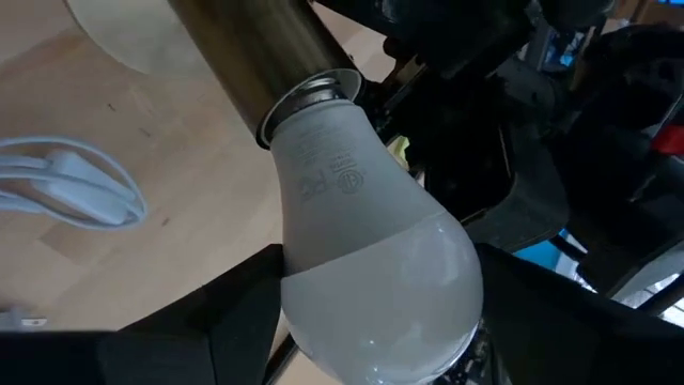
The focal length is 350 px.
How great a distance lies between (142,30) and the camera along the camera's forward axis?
0.710 ft

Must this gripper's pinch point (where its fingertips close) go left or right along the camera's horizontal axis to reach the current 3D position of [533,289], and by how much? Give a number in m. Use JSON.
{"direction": "right", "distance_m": 0.030}

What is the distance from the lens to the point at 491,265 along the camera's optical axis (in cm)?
9.2

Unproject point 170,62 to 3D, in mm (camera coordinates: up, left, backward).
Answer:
(92, 121, -239)

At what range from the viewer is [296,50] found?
0.106m

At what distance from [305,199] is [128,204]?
0.214 m

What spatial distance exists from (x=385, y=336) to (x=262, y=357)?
0.031 metres

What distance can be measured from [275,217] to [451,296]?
33.3 cm

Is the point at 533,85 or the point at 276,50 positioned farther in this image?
the point at 533,85

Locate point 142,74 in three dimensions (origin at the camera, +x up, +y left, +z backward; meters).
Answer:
(0.079, 0.133, -0.228)

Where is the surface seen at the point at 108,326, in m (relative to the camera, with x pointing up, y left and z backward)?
(-0.105, 0.188, -0.274)

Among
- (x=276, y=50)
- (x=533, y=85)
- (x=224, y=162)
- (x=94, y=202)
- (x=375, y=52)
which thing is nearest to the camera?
(x=276, y=50)

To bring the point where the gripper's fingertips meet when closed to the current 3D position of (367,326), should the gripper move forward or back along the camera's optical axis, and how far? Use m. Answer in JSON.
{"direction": "back", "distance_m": 0.026}

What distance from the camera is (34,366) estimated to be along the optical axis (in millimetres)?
36

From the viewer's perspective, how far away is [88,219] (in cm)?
23.3

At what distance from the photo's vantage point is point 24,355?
3.6 centimetres

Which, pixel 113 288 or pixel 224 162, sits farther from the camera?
pixel 224 162

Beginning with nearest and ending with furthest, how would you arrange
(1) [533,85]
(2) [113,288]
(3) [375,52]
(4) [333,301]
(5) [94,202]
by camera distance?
1. (4) [333,301]
2. (1) [533,85]
3. (5) [94,202]
4. (2) [113,288]
5. (3) [375,52]

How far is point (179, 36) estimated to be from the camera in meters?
0.237

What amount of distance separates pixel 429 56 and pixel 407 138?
0.165ft

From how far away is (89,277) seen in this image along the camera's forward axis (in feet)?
0.811

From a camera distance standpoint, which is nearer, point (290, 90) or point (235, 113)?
point (290, 90)

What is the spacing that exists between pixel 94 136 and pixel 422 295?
0.755ft

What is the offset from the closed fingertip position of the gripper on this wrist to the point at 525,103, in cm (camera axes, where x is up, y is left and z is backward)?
(6.1, -7.3, -5.0)

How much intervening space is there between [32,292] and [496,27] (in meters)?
0.298

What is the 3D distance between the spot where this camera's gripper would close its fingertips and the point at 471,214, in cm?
5.4

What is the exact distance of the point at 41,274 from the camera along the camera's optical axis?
221 millimetres
